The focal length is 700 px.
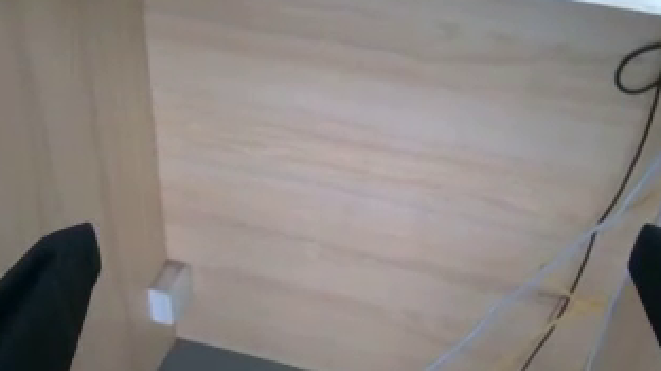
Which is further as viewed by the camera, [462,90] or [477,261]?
[477,261]

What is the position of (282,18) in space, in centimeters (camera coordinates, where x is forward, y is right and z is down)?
(99.6, -6.5, -22.5)

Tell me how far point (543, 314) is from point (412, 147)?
364 mm

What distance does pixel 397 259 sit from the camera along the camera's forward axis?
1.169 metres

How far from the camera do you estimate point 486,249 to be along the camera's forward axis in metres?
1.115

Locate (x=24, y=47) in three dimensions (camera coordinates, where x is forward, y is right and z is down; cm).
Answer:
(77.4, -33.1, -14.6)

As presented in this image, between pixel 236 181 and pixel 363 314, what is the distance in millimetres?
337

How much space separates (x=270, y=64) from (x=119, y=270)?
400mm

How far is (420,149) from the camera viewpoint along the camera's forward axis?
3.450 feet

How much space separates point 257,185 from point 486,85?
1.318 feet

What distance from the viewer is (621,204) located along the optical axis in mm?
1001

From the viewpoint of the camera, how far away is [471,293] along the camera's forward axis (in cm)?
117.0

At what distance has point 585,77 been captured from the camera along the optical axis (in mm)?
940

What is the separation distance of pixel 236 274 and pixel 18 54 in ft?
2.029

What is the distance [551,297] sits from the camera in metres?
1.118

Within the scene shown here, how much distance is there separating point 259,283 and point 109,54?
0.508 meters

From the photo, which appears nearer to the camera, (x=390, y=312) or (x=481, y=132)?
(x=481, y=132)

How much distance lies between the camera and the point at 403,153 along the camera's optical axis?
1.063 meters

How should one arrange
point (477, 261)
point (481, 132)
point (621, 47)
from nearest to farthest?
point (621, 47), point (481, 132), point (477, 261)

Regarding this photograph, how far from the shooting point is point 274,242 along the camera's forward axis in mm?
1217

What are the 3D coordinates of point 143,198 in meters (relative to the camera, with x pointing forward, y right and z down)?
(1.134, -0.303, 0.024)

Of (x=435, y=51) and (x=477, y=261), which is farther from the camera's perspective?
(x=477, y=261)

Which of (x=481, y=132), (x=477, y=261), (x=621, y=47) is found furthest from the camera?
(x=477, y=261)
